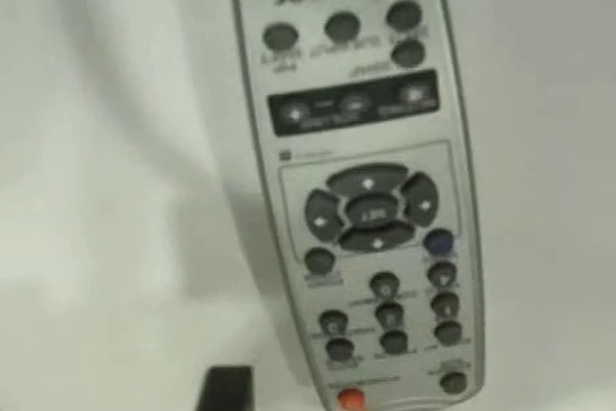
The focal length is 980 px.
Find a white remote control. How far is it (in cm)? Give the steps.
Pixel: (365, 135)
Opposite edges: (251, 126), (461, 89)
Apparent size = sqrt((461 - 251)^2 + (126 - 89)^2) = 213 px
Real size ≈ 4.5 cm
Distance = focal length * real size / apparent size = 980 * 4.5 / 213 = 20.7 cm
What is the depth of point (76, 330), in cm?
25.8
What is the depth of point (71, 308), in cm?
25.3
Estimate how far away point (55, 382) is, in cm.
26.9
